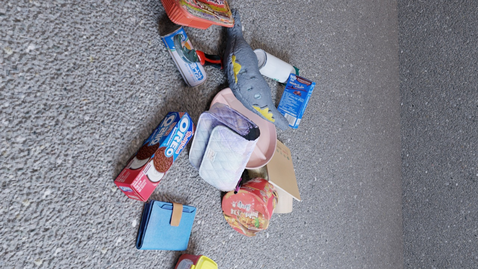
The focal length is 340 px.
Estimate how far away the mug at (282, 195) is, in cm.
109.5
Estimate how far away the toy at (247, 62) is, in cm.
90.3
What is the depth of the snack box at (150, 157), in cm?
71.8
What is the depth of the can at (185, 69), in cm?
78.0
